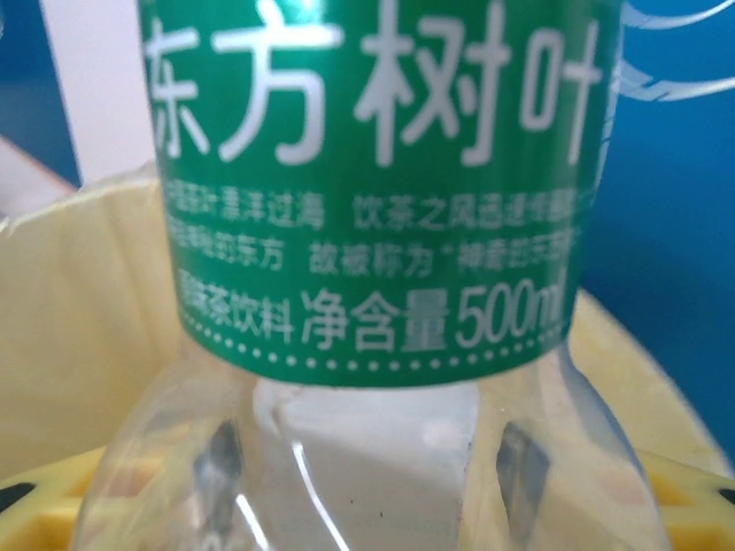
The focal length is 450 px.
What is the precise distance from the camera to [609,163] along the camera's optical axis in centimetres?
17.4

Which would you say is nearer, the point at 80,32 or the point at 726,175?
the point at 726,175

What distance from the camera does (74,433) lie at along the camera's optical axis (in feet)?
0.56

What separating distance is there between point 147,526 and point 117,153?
38.3cm

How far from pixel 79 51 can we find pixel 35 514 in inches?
14.91

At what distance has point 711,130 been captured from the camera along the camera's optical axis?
0.499 ft

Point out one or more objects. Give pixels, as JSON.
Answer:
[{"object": "green-label bottle", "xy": [368, 230]}]

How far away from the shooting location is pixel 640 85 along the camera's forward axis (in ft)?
0.52

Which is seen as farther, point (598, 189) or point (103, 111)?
point (103, 111)

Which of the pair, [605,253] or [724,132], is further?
[605,253]

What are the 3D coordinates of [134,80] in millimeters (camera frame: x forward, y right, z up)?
(312, -161, 136)

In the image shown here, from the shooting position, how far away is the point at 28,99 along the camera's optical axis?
41.1cm

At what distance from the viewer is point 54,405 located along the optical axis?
6.34 inches

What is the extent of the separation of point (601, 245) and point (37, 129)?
494mm

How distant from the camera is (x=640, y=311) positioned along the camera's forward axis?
194 mm

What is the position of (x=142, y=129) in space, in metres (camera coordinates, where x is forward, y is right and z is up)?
(0.334, -0.166, 0.109)

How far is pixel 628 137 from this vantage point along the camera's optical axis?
6.55 inches

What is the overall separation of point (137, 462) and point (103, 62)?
347mm
